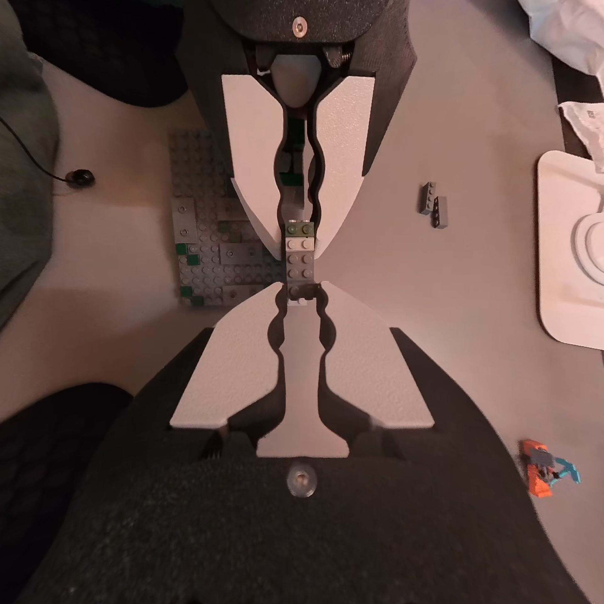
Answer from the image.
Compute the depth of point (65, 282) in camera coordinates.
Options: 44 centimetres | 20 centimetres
20 centimetres
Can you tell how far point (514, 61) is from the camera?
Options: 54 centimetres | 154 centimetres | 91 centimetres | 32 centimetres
32 centimetres
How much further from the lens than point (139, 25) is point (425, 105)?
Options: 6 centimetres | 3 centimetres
6 centimetres
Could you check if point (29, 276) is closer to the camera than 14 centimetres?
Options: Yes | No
No
